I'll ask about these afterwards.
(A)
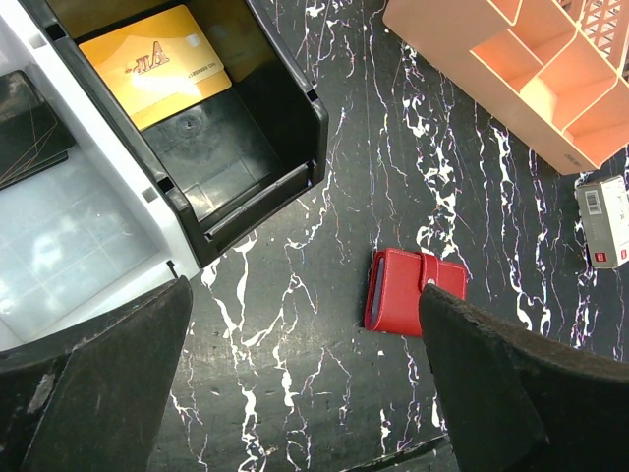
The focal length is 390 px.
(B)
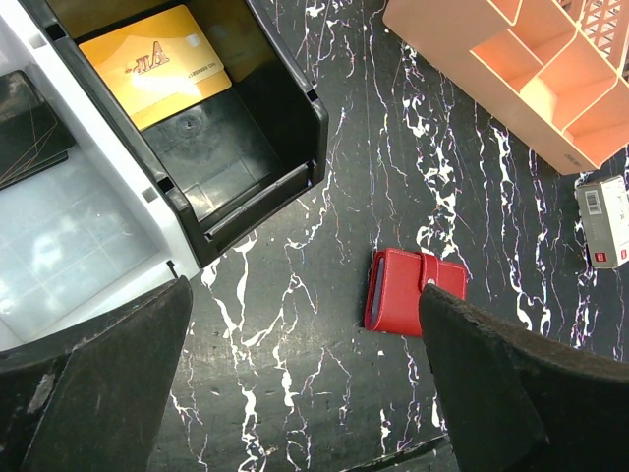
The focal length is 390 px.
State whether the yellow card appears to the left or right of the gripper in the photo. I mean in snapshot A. left
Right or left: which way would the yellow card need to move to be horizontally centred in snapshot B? right
